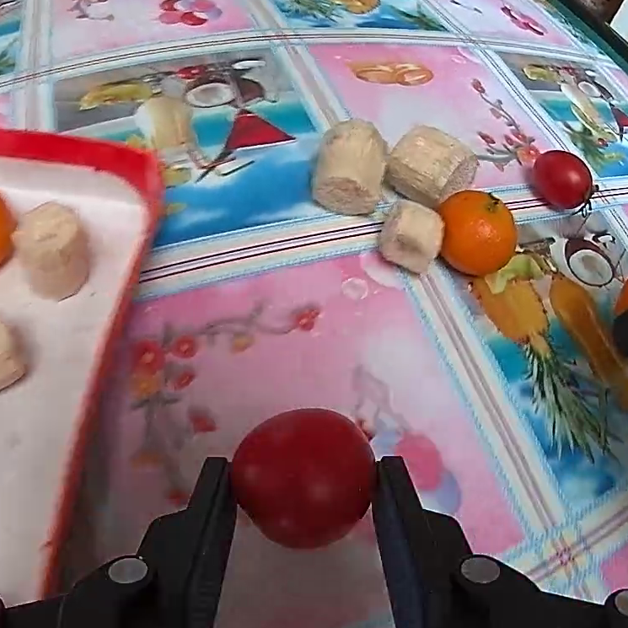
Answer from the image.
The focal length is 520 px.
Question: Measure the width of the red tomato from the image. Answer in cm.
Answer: 3.1 centimetres

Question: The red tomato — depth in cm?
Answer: 10.2 centimetres

